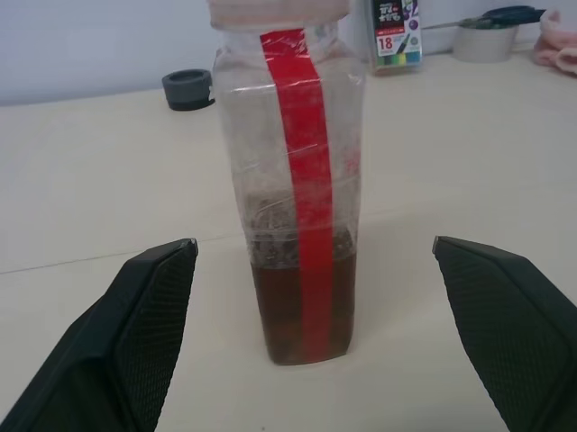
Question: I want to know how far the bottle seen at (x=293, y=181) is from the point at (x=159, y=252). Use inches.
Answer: 1.9

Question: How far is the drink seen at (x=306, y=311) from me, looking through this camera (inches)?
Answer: 5.8

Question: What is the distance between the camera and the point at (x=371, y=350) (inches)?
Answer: 6.8

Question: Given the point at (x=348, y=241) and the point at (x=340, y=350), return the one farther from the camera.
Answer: point at (x=340, y=350)

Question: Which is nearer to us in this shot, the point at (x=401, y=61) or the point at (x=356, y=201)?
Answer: point at (x=356, y=201)

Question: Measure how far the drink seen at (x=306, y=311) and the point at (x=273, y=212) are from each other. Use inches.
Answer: 1.9

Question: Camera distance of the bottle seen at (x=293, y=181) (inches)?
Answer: 4.5

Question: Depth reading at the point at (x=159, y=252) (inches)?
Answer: 3.4

